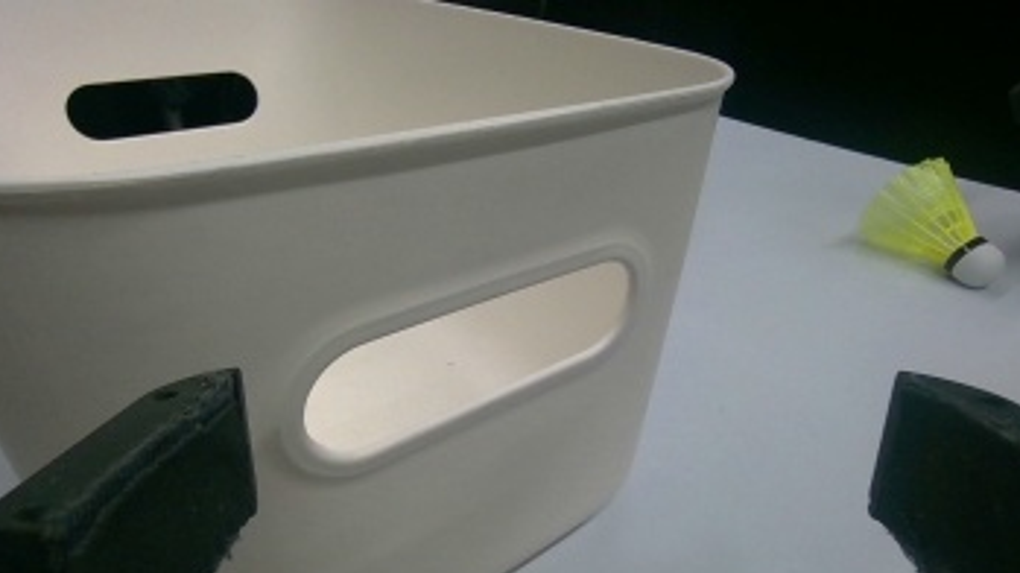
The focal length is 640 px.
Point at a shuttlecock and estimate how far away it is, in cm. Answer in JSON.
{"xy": [916, 226], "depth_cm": 40.2}
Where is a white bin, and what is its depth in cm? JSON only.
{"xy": [442, 197], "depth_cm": 11.7}
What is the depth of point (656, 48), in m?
0.183
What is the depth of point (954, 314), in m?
0.363
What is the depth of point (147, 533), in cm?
6.3
